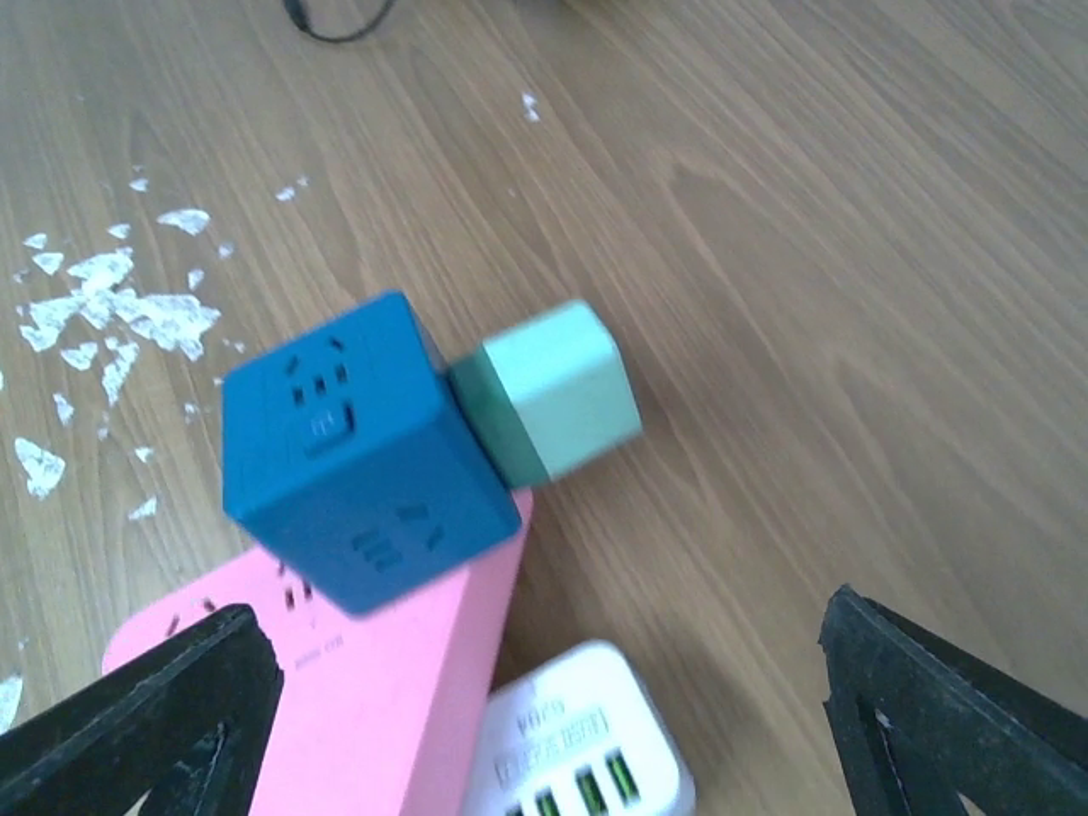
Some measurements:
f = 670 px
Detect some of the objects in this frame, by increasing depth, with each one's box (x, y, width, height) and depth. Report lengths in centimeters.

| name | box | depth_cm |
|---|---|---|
| blue cube | [223, 292, 297, 323] | 15.5 |
| green cube | [449, 301, 192, 189] | 17.7 |
| white paint flake | [14, 437, 52, 63] | 28.5 |
| white paint flake | [102, 338, 37, 68] | 29.7 |
| white paint flake | [116, 292, 105, 70] | 30.2 |
| white paint flake | [60, 342, 39, 29] | 30.3 |
| white paint flake | [156, 209, 55, 27] | 32.1 |
| white paint flake | [32, 252, 33, 23] | 32.5 |

